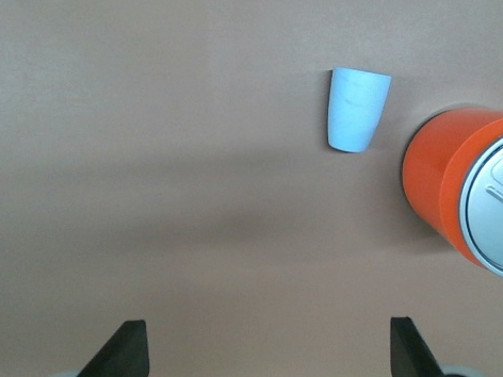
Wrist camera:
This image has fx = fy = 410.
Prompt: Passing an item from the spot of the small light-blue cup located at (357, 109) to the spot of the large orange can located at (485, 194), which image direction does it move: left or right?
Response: right

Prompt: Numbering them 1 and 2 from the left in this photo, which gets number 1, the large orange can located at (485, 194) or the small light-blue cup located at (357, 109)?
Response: the small light-blue cup

